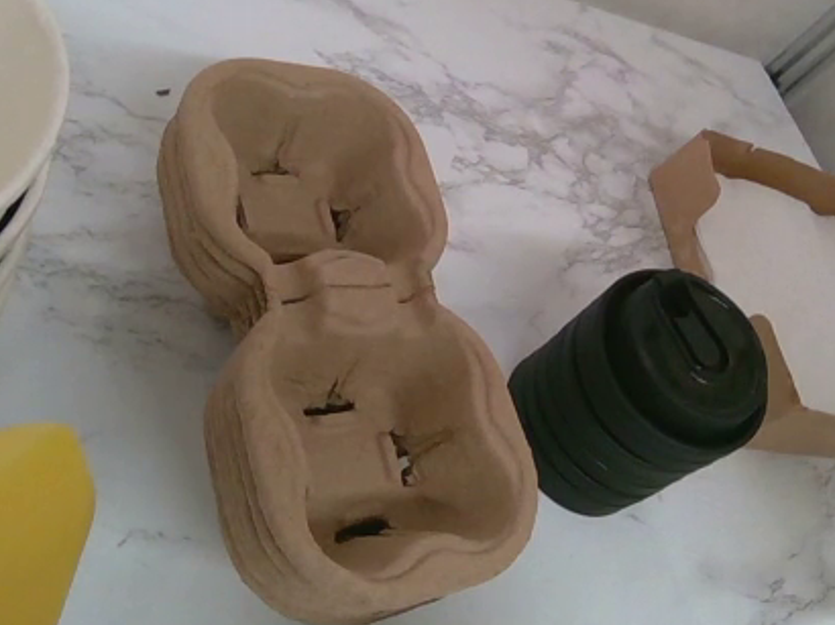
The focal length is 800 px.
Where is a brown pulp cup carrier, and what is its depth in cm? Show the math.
Location: (369, 452)
Edges: (232, 61), (413, 606)
Apparent span = √((413 - 232)² + (606 - 61)²) = 574 px
True span ≈ 21.0 cm
Distance = focal length × true span / apparent span = 800 × 21.0 / 574 = 29.3 cm
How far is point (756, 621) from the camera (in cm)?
40.7
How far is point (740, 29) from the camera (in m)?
0.808
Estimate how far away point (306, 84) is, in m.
0.334
